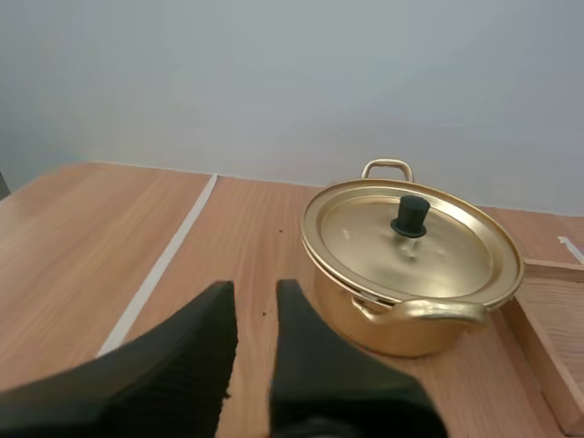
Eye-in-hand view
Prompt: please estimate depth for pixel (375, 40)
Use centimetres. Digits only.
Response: 39.3

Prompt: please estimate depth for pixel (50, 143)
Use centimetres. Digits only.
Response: 50.1

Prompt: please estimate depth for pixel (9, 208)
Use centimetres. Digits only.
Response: 38.9

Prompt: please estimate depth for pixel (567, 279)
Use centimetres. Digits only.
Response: 35.1

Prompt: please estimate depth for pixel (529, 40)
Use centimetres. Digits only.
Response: 37.9

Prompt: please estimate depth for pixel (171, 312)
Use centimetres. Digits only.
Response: 28.7

